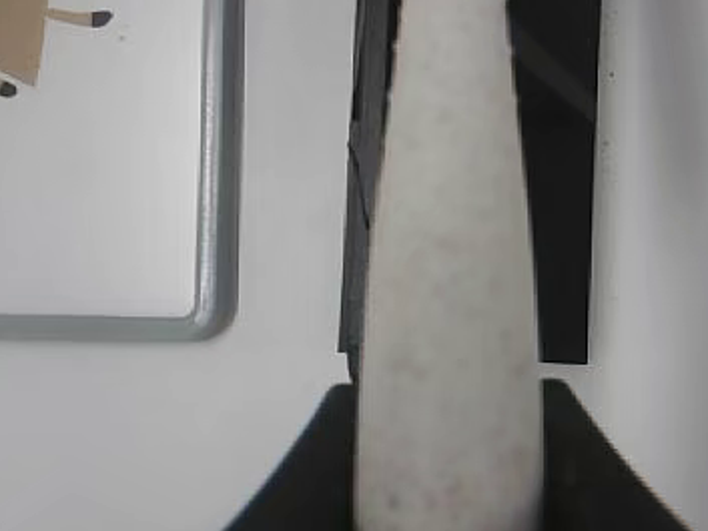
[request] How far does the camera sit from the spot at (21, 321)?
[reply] Approximately 33.4 cm.
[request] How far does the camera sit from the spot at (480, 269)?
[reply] Approximately 9.4 cm.
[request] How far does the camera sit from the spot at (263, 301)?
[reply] Approximately 32.1 cm.
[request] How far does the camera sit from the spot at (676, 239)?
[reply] Approximately 29.4 cm.
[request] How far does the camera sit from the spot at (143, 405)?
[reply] Approximately 32.9 cm.
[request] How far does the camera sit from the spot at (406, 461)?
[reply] Approximately 8.7 cm.
